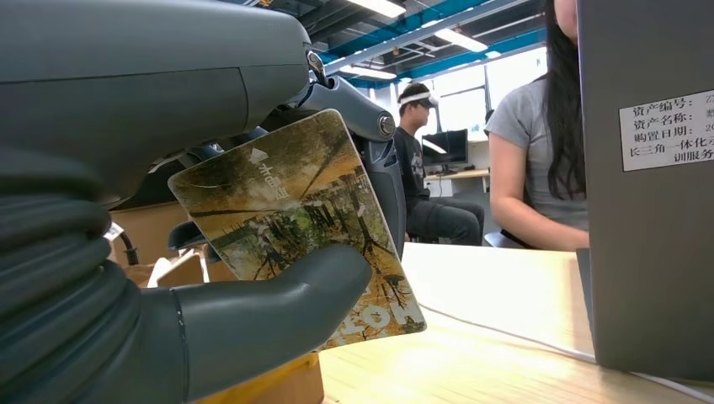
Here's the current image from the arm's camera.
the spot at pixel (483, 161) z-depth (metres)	2.8
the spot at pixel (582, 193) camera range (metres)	0.7
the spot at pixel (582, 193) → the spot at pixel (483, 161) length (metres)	2.2
